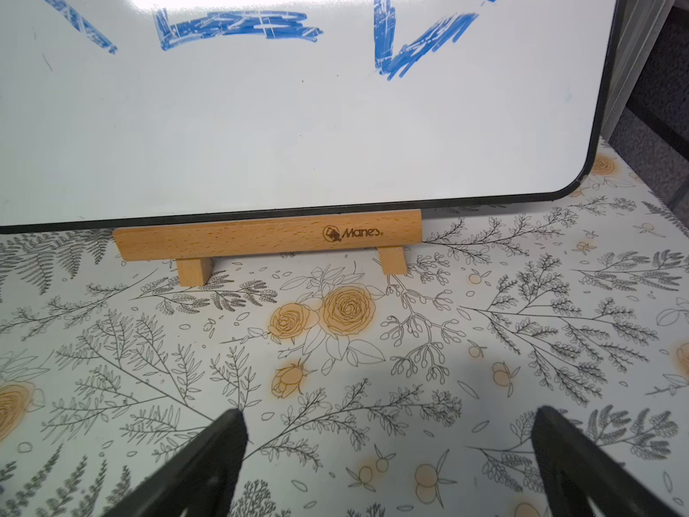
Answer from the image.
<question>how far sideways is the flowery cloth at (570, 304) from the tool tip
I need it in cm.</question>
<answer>12.4 cm to the right.</answer>
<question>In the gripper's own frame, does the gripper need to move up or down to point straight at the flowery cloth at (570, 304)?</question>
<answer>The gripper should go down.</answer>
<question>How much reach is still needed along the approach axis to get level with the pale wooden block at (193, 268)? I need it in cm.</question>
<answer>12.8 cm more.</answer>
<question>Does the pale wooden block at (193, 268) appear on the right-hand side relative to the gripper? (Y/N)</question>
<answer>N</answer>
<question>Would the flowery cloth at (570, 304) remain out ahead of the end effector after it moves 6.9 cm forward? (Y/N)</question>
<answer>Y</answer>
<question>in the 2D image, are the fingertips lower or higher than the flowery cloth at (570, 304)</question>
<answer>In the 2D image, the fingertips appear lower than the flowery cloth at (570, 304).</answer>
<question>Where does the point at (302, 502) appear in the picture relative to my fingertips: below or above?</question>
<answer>The point at (302, 502) appears below the fingertips in the picture.</answer>
